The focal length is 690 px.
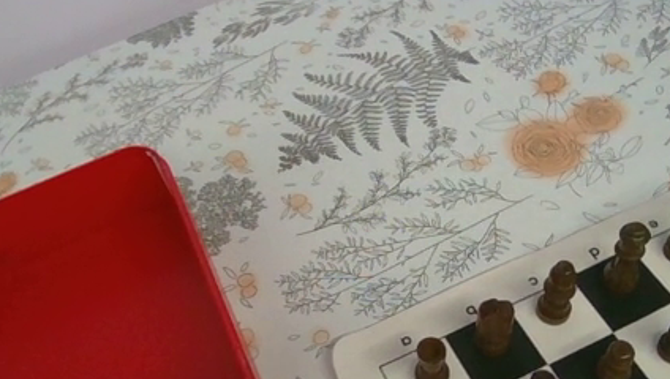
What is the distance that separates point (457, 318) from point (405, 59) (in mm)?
205

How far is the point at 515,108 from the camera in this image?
17.37 inches

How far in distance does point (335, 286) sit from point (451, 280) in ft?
0.206

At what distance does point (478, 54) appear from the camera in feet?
1.565

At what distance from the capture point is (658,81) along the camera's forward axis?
17.33 inches

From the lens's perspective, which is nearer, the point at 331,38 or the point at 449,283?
the point at 449,283

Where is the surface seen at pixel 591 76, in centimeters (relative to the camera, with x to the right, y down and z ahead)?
(16.5, -7.2, 45.0)

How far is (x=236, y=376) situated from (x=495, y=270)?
0.487 feet

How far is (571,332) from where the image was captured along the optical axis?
1.114ft

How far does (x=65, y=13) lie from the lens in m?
0.525

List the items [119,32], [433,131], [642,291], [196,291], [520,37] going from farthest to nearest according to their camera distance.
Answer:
[119,32]
[520,37]
[433,131]
[196,291]
[642,291]

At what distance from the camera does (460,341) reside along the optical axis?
345 millimetres

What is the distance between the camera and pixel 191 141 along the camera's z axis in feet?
1.516

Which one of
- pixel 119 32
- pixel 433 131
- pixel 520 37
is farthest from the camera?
pixel 119 32

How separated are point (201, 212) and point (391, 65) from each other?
0.168 meters

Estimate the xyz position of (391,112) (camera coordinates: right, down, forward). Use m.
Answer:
(0.036, -0.049, 0.454)

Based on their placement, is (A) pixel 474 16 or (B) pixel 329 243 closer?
(B) pixel 329 243

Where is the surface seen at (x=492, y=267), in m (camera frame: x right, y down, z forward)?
(0.085, 0.043, 0.370)

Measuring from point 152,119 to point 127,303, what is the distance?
0.152 metres

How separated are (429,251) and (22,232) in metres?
0.234

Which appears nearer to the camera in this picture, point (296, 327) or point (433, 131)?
point (296, 327)

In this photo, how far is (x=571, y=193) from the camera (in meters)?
0.394

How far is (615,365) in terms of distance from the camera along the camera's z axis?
1.012ft
